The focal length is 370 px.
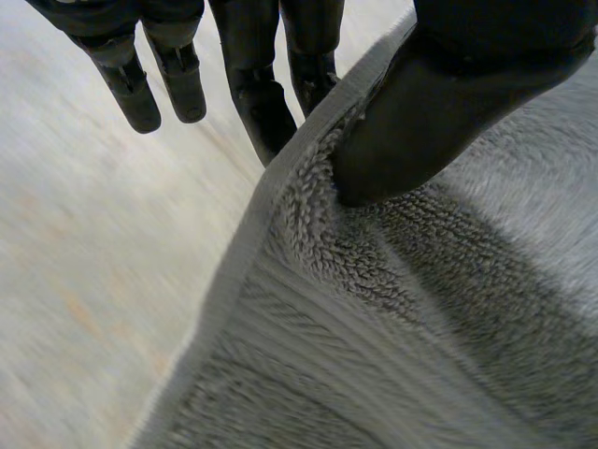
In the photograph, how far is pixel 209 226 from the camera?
2.005ft

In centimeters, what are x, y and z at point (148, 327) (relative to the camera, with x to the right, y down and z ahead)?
(-23.4, 15.5, 56.3)

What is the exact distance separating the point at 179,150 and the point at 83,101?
182 mm

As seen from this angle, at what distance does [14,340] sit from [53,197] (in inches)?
8.79

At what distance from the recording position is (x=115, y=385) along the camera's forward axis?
0.534m

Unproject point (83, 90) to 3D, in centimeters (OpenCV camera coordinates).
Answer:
(-36.9, -23.4, 62.1)

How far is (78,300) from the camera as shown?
0.565m

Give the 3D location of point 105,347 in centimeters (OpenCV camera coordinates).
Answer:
(-29.3, 18.1, 54.8)

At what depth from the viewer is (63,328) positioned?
0.550 meters

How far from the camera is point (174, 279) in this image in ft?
1.928

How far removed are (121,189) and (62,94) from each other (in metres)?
0.195

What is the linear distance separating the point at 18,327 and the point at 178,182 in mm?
324

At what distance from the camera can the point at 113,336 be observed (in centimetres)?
55.4

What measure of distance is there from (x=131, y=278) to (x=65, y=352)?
13.8 centimetres

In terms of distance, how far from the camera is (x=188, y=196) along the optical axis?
24.27 inches

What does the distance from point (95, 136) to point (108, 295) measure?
26.7 cm

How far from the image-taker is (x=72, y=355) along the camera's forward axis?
0.540m

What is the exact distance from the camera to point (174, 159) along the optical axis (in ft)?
2.048
